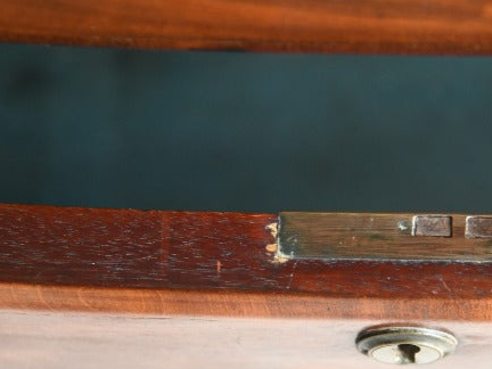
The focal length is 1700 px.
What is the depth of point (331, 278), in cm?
34.7
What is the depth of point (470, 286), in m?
0.34
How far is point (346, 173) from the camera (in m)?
0.45
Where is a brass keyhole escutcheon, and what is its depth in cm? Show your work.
Pixel: (406, 344)
Edges: (357, 343), (456, 345)
Span in the image = sqrt((456 - 357)**2 + (345 - 343)**2) = 99 px
Physical span ~ 2.1 cm
Depth = focal length * physical span / span in the image = 1700 * 2.1 / 99 = 36.1 cm
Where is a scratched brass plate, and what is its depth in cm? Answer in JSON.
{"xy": [434, 238], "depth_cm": 34.6}
